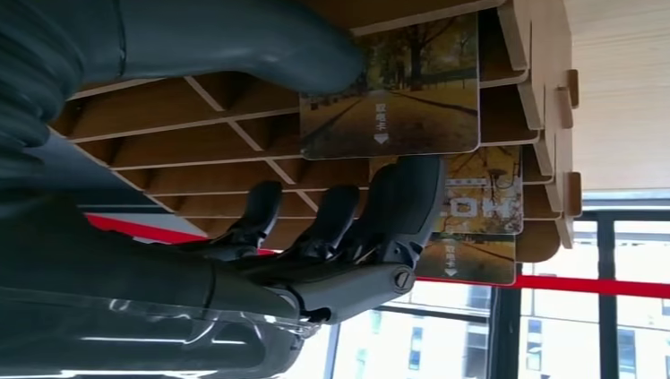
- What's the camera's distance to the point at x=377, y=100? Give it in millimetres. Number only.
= 136
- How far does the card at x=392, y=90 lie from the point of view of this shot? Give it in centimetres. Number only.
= 13.4
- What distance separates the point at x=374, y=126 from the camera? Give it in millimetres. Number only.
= 137
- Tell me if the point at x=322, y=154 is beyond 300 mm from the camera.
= no
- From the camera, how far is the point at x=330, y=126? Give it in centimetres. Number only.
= 14.5
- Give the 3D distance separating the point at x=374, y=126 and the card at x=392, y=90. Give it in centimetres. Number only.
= 1.4
